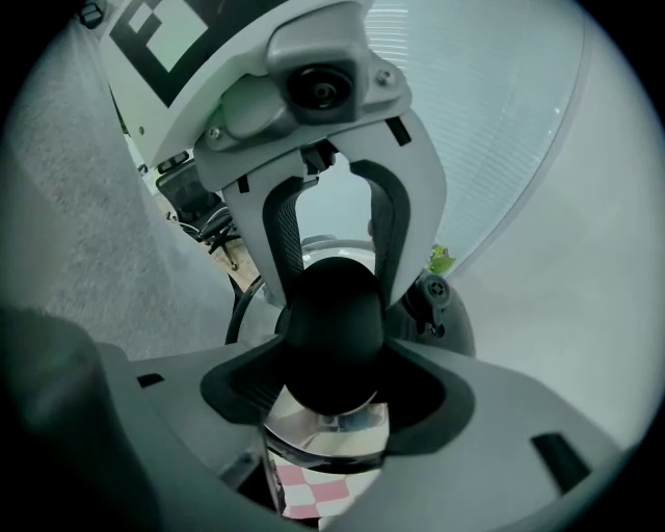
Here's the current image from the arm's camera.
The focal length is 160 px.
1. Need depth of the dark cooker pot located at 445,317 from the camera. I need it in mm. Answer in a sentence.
The camera depth at the dark cooker pot located at 445,317 is 114 millimetres.
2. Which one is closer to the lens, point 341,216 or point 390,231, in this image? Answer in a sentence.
For point 341,216 versus point 390,231, closer to the camera is point 390,231.
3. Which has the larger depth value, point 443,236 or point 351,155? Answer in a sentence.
As for point 443,236 and point 351,155, the farther away is point 443,236.
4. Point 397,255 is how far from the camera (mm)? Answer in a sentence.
From the viewpoint of this photo, point 397,255 is 79 millimetres away.
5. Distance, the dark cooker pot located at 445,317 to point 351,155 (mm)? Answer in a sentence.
The actual distance between the dark cooker pot located at 445,317 and point 351,155 is close to 138 millimetres.
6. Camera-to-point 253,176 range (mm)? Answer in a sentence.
The range from the camera to point 253,176 is 64 millimetres.
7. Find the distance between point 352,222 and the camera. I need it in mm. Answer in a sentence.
The distance from the camera to point 352,222 is 752 millimetres.
